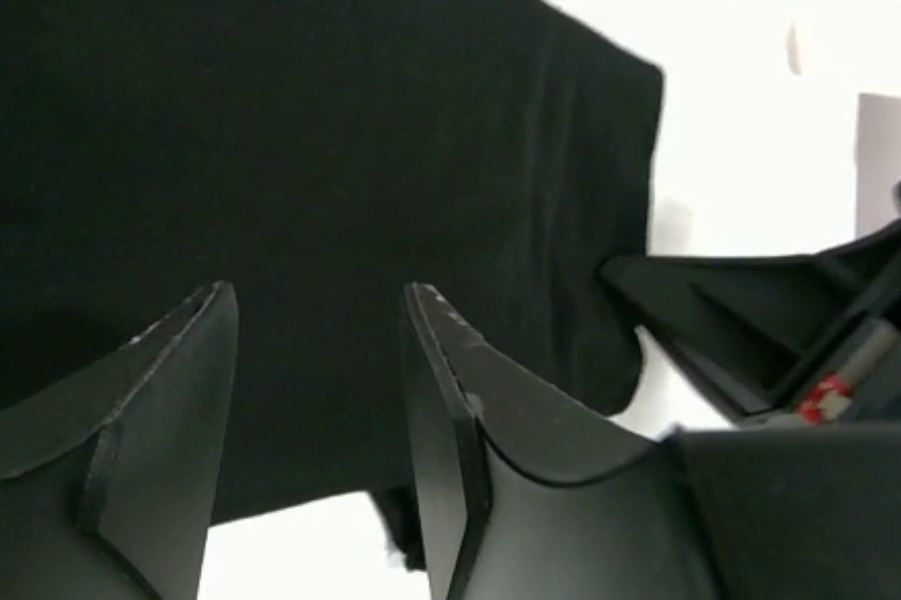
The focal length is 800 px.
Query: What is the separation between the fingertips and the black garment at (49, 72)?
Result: 7.7 centimeters
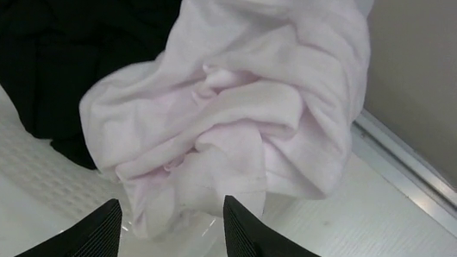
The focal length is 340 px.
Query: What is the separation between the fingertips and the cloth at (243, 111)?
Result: 6.8 centimeters
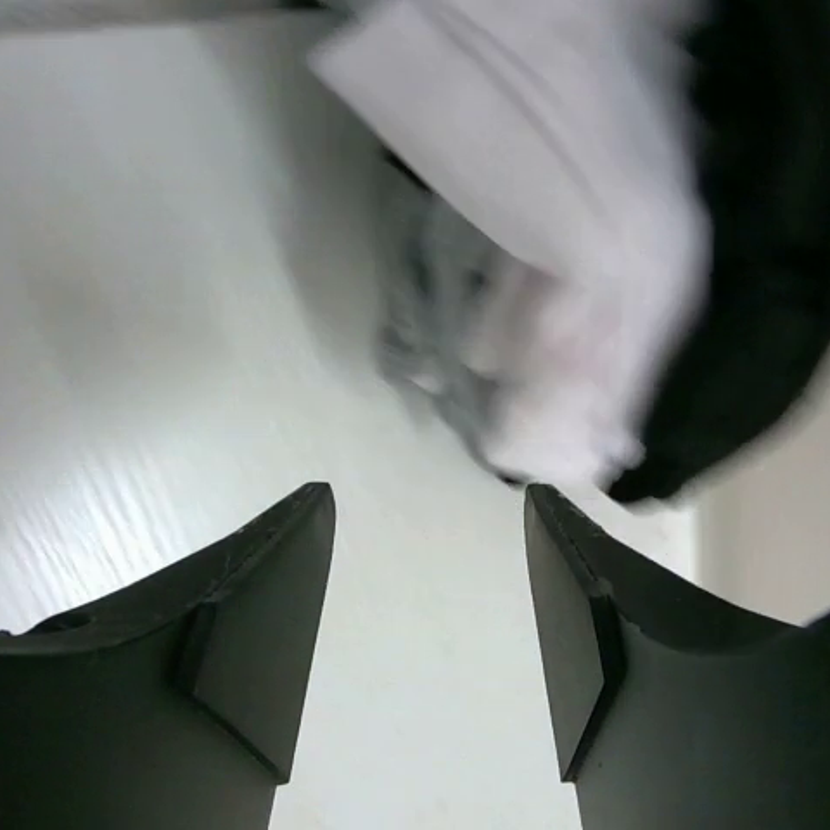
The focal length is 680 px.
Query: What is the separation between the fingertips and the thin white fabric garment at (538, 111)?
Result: 10.3 centimeters
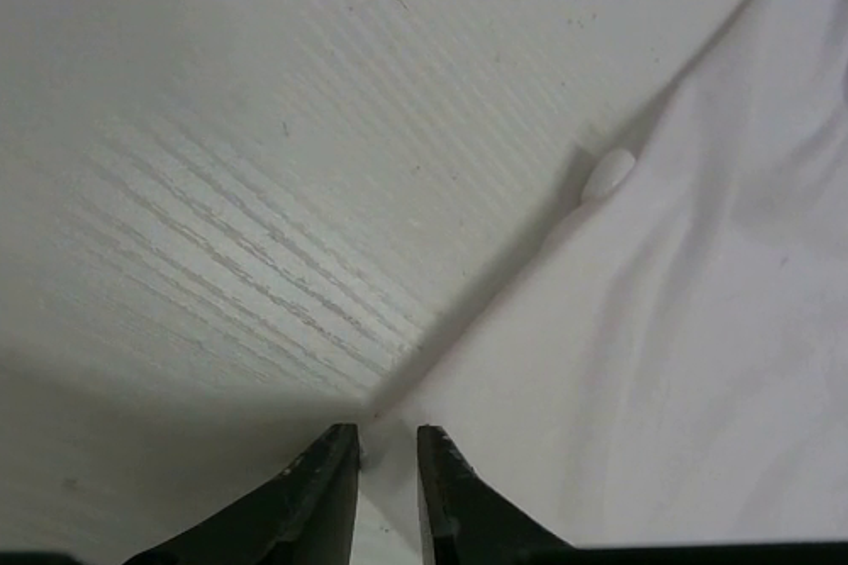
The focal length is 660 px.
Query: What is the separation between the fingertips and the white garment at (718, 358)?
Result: 15.2 centimeters
